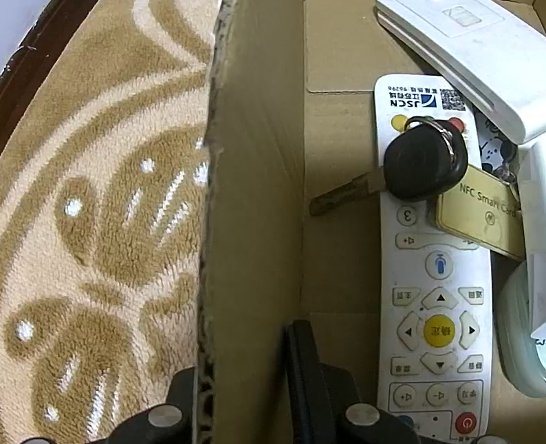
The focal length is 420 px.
The extra depth of the patterned rug at [47, 224] over point [533, 186] is 10.2 cm.
The white TV remote at [436, 299] is at a depth of 13.9 cm.
Of point [127, 246] and the black key fob at [426, 165], the one farther from the camera is point [127, 246].
The depth of the gold NFC card at [481, 217] is 14.0 cm.
Point [472, 1] has a depth from the camera of 16.2 cm.
The straight-line distance between the black key fob at [426, 165] and the white TV remote at [436, 299] is 4.6 cm.
Between point [113, 258] and point [544, 252], the object deeper in the scene is point [113, 258].
